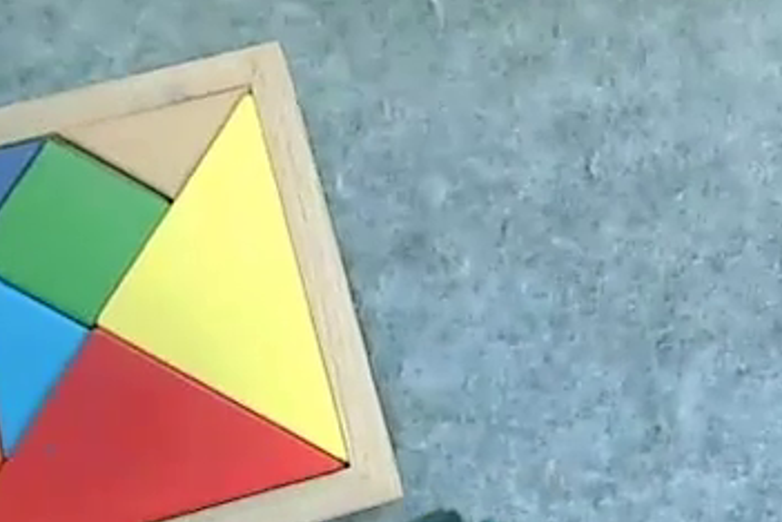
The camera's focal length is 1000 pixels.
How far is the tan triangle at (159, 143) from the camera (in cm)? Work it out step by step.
Real span: about 2.3 cm
Edge pixels: (152, 110), (170, 195)
Apparent span = sqrt((170 - 152)^2 + (195 - 110)^2) = 87 px
Depth = focal length * real span / apparent span = 1000 * 2.3 / 87 = 26.4 cm
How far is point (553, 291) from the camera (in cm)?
25.6
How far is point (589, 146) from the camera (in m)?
0.265
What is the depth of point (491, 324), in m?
0.254
